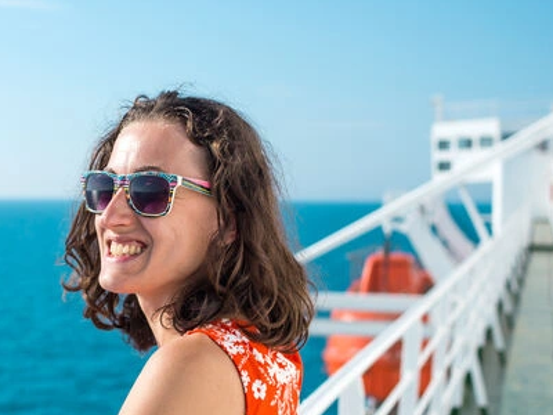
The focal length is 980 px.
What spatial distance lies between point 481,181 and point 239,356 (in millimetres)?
20598

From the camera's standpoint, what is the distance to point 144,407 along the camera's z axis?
950mm

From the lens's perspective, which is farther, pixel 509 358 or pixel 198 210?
pixel 509 358

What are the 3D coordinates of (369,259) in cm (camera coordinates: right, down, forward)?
(108, 62, 1192)

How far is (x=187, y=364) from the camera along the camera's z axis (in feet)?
3.24

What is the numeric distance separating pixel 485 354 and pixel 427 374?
233cm

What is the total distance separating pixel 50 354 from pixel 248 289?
977 inches

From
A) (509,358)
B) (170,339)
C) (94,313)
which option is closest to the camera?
(170,339)

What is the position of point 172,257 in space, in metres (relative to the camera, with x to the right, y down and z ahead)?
(-0.13, 0.06, 1.18)

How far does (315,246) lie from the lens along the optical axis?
178 inches

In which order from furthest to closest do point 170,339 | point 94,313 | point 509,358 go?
point 509,358 → point 94,313 → point 170,339

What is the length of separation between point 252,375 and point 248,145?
12.0 inches

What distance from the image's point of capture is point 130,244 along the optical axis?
1.17 metres

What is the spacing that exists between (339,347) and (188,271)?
31.0 ft

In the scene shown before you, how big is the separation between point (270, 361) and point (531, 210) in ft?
69.9

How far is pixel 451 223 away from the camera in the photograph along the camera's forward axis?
14.9m

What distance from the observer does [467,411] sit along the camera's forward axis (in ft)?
20.4

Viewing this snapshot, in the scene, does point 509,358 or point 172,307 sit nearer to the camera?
point 172,307

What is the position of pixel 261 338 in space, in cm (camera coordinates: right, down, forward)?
(-2, 15, 113)

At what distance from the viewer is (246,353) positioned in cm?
107

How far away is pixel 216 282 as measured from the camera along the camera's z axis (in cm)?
118

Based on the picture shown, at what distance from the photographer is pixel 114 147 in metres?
1.28
